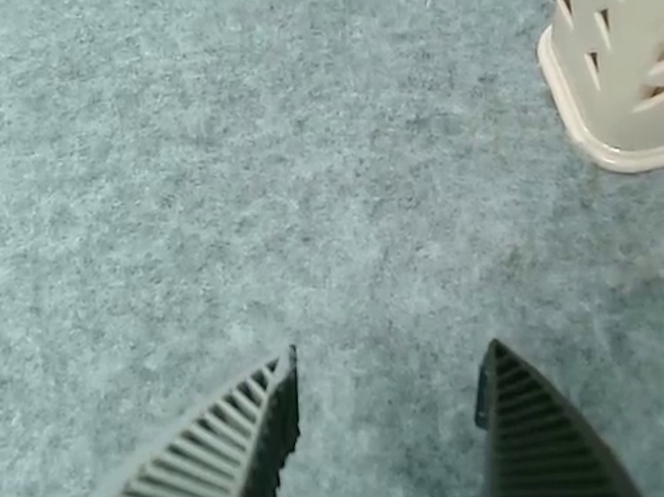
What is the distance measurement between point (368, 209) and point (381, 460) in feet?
0.247

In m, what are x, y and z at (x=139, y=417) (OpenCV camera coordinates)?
(-0.055, 0.049, 0.173)

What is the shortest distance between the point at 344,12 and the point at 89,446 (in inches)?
6.80

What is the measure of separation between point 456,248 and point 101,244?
11.7 centimetres

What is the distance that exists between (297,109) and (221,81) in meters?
0.035

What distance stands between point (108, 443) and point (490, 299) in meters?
0.116

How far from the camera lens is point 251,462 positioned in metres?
0.092

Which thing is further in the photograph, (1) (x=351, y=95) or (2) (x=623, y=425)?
(1) (x=351, y=95)

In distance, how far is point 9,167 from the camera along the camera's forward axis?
22.9cm

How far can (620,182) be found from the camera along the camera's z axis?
17.0 centimetres

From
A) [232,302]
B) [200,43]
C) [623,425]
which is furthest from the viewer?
[200,43]

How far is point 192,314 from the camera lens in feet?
0.601

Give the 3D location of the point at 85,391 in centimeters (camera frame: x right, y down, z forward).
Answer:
(-7.3, 4.3, 18.0)

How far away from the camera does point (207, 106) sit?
220mm

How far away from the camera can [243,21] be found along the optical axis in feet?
0.778

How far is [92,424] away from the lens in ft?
0.574

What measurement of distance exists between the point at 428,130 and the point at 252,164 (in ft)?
0.198

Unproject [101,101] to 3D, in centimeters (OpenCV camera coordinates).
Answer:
(-8.8, -5.6, 23.4)

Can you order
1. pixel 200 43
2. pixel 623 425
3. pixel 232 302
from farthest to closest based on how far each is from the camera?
pixel 200 43, pixel 232 302, pixel 623 425

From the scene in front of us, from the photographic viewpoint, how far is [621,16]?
140mm

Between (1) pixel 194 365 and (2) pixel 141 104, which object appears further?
(2) pixel 141 104

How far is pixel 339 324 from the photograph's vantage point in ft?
0.560
